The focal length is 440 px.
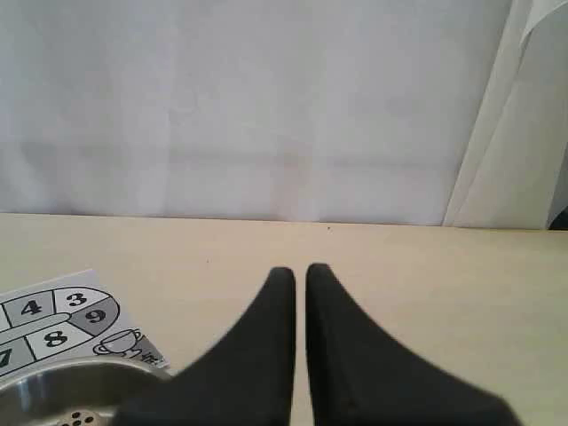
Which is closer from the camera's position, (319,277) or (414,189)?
(319,277)

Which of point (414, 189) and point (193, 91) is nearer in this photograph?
point (193, 91)

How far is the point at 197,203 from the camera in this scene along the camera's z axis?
72.4cm

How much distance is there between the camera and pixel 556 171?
0.730 meters

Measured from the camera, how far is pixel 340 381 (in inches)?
2.46

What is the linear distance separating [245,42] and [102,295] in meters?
0.387

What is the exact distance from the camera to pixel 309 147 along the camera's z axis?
0.694 m

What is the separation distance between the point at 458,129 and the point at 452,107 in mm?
37

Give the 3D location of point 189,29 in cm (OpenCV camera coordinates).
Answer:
(-13.1, -23.2, 61.4)

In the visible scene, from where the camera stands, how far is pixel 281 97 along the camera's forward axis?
65.9 cm

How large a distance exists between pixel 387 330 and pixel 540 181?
1.418ft

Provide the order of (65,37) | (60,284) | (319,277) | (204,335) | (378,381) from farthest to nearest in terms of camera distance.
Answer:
(65,37), (60,284), (204,335), (319,277), (378,381)

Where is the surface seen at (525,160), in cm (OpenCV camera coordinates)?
(39.5, -5.8, 71.9)

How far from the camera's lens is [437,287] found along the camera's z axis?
23.01 inches

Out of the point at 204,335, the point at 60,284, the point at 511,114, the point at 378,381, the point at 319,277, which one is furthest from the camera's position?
the point at 511,114

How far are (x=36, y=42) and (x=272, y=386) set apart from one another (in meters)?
0.689

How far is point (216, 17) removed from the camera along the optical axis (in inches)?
23.95

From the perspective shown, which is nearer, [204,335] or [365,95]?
[204,335]

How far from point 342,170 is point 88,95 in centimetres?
40.1

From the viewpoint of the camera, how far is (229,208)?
731 mm

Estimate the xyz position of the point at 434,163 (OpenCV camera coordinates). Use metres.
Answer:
(0.247, -0.052, 0.716)

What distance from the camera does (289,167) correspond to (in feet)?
2.316

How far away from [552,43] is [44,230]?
0.798m
